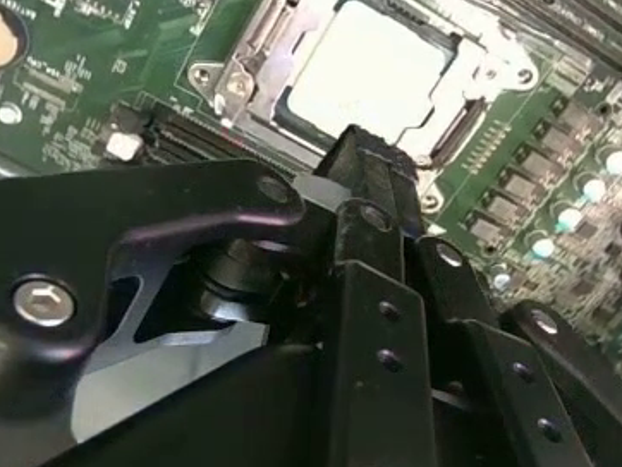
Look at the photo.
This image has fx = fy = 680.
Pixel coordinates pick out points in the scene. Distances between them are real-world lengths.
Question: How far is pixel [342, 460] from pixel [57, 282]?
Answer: About 0.036 m.

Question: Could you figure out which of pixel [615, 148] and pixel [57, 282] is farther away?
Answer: Pixel [615, 148] sits farther back.

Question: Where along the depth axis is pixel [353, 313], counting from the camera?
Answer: Approximately 0.091 m.

